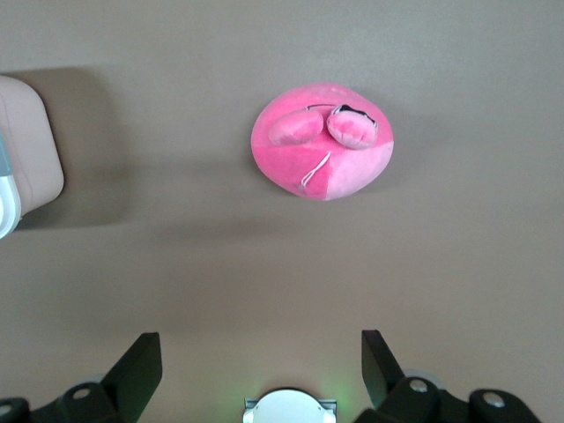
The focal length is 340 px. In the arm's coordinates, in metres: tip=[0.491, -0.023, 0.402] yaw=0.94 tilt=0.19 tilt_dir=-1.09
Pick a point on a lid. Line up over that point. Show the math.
Lid: at (11, 206)
Where the gripper would land: (292, 192)
Gap right in the image ≈ -0.357 m
Gap up in the image ≈ -0.007 m
Image right, in the arm's axes = (cos(yaw), sin(yaw)) = (cos(0.94), sin(0.94)) = (0.590, 0.808)
Image up, in the arm's axes = (-sin(yaw), cos(yaw)) = (-0.808, 0.590)
Move = gap right × image right + gap up × image up = -0.357 × (0.590, 0.808) + (-0.007) × (-0.808, 0.590) = (-0.205, -0.293) m
New position = tip + move = (0.491, -0.023) + (-0.205, -0.293) = (0.286, -0.316) m
Length of the move = √((-0.205)² + (-0.293)²) = 0.358 m
Lined up before the move (within 0.02 m)? 0.358 ≥ 0.02, so no
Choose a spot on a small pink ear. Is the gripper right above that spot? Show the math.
Small pink ear: at (298, 127)
Where the gripper would land: (292, 192)
Gap right in the image ≈ 0.011 m
Gap up in the image ≈ 0.088 m
Image right, in the arm's axes = (cos(yaw), sin(yaw)) = (cos(0.94), sin(0.94)) = (0.590, 0.808)
Image up, in the arm's axes = (-sin(yaw), cos(yaw)) = (-0.808, 0.590)
Move = gap right × image right + gap up × image up = 0.011 × (0.590, 0.808) + 0.088 × (-0.808, 0.590) = (-0.065, 0.061) m
New position = tip + move = (0.491, -0.023) + (-0.065, 0.061) = (0.426, 0.038) m
Length of the move = √((-0.065)² + 0.061²) = 0.089 m
Lined up (within 0.02 m)? 0.089 ≥ 0.02, so no
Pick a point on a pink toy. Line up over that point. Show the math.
Pink toy: at (322, 141)
Where the gripper would land: (292, 192)
Gap right in the image ≈ 0.036 m
Gap up in the image ≈ 0.071 m
Image right, in the arm's axes = (cos(yaw), sin(yaw)) = (cos(0.94), sin(0.94)) = (0.590, 0.808)
Image up, in the arm's axes = (-sin(yaw), cos(yaw)) = (-0.808, 0.590)
Move = gap right × image right + gap up × image up = 0.036 × (0.590, 0.808) + 0.071 × (-0.808, 0.590) = (-0.036, 0.071) m
New position = tip + move = (0.491, -0.023) + (-0.036, 0.071) = (0.455, 0.048) m
Length of the move = √((-0.036)² + 0.071²) = 0.080 m
Lined up before the move (within 0.02 m)? 0.080 ≥ 0.02, so no
